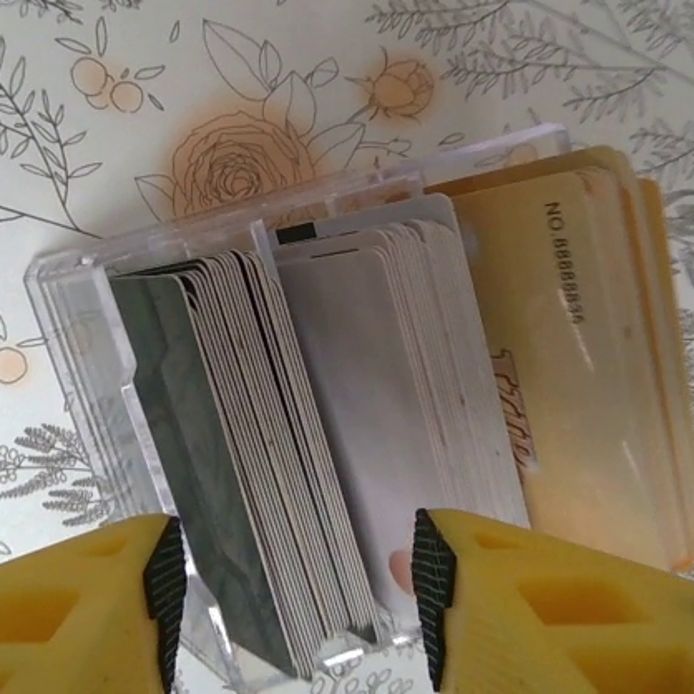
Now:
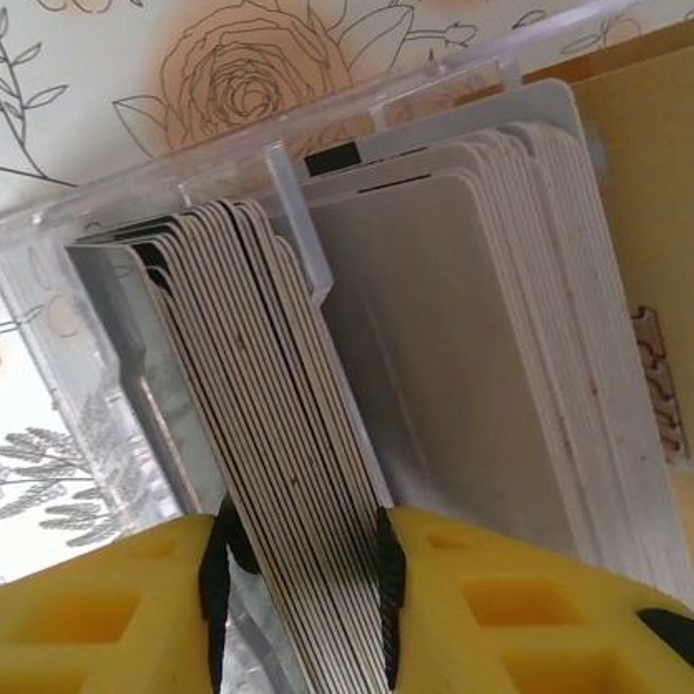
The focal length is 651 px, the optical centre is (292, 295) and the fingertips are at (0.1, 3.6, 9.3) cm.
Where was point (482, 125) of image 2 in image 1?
[393, 219]
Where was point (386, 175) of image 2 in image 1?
[329, 247]
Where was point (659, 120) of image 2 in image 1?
[507, 225]
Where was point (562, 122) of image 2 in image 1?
[445, 221]
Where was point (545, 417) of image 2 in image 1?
[428, 420]
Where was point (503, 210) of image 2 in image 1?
[403, 276]
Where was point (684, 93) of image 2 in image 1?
[523, 209]
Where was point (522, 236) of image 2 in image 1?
[415, 295]
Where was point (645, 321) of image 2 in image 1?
[505, 360]
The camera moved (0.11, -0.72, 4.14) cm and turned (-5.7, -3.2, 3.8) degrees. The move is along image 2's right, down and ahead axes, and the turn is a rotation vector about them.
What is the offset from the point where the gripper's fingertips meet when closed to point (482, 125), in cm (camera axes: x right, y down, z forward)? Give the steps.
Same point in image 1: (393, 219)
Lens distortion: small
Corrected for the turn = (393, 219) rotated by (5.7, 3.2, -3.8) degrees = (425, 143)
Shift in x = 425 - 482 = -57 px
Pixels from centre = 425 - 292 = 133 px
Depth = (focal length × move right - pixels from centre × move ahead) / shift = (651 × 0.11 - 133 × 4.14) / (-57) = (71.61 - 550.62) / (-57) = -479.01 / (-57) = 8.4 cm
Right of the camera = (x - centre x) × depth / focal length = (482 - 292) × 8.4 / 651 = 2.5 cm
Down from the camera = (y - centre y) × depth / focal length = (125 - 295) × 8.4 / 651 = -2.2 cm
From the fingertips = (right, down, depth) - fingertips = (2.5, -2.2, 8.4) - (0.1, 3.6, 9.3) = (2.4, -5.8, -0.9) cm
Would closing now pinch that exact spot? no
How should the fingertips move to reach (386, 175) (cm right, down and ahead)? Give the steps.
Same point in image 1: (329, 247)
Lens distortion: small
Corrected for the turn = (329, 247) rotated by (5.7, 3.2, -3.8) degrees = (361, 177)
Shift in x = 361 - 386 = -25 px
Pixels from centre = 361 - 292 = 69 px
Depth = (focal length × move right - pixels from centre × move ahead) / shift = (651 × 0.11 - 69 × 4.14) / (-25) = (71.61 - 285.66) / (-25) = -214.05 / (-25) = 8.6 cm
Right of the camera = (x - centre x) × depth / focal length = (386 - 292) × 8.6 / 651 = 1.2 cm
Down from the camera = (y - centre y) × depth / focal length = (175 - 295) × 8.6 / 651 = -1.6 cm
From the fingertips = (right, down, depth) - fingertips = (1.2, -1.6, 8.6) - (0.1, 3.6, 9.3) = (1.1, -5.2, -0.7) cm
Would closing now pinch that exact spot? no
